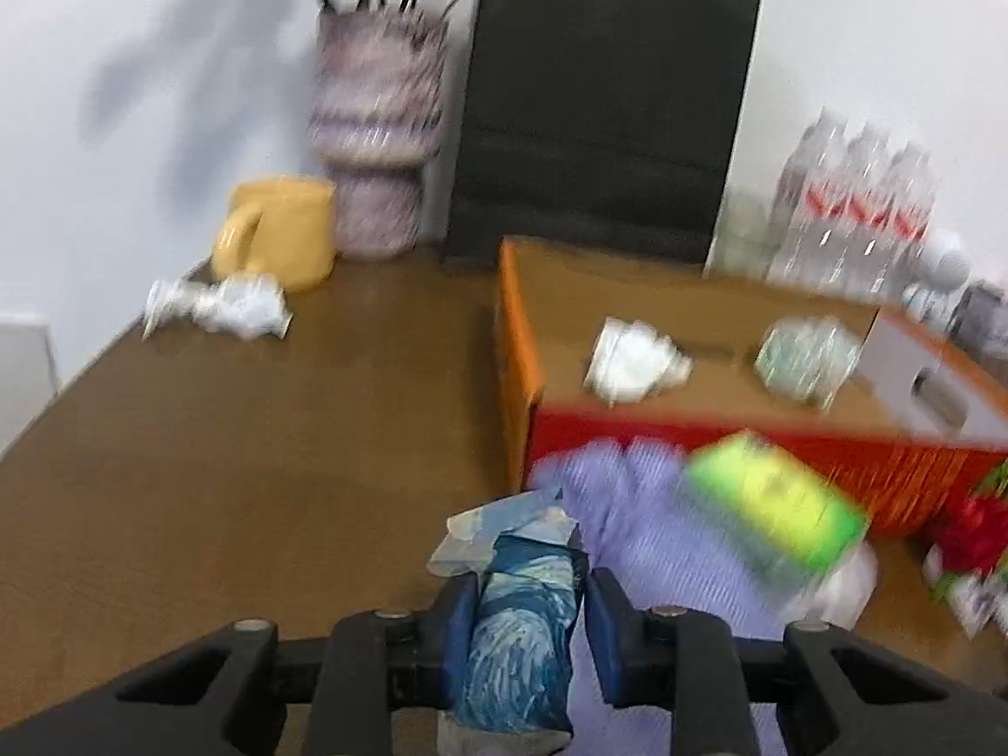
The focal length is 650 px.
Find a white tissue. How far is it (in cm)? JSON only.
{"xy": [635, 361], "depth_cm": 41.8}
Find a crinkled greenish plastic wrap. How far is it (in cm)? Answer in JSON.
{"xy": [804, 361], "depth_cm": 44.0}
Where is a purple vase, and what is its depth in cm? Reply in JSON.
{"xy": [379, 102], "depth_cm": 51.4}
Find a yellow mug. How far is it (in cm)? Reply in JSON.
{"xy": [277, 231], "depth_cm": 48.1}
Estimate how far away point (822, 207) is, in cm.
64.4
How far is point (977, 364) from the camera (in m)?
0.653
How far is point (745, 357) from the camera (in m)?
0.508
